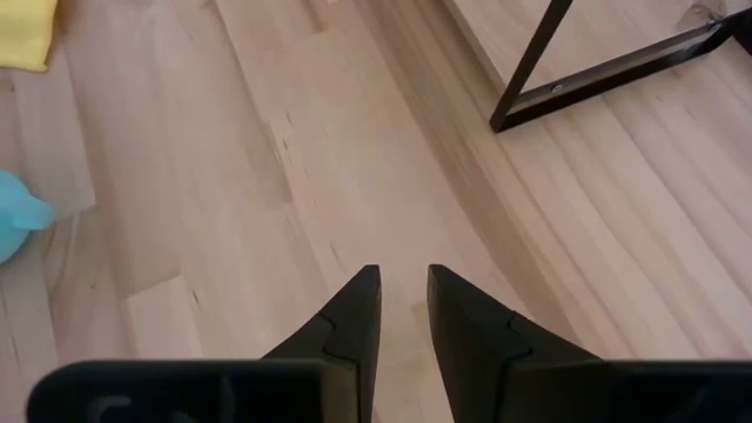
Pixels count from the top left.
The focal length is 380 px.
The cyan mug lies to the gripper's left.
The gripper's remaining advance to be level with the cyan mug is 13.4 cm.
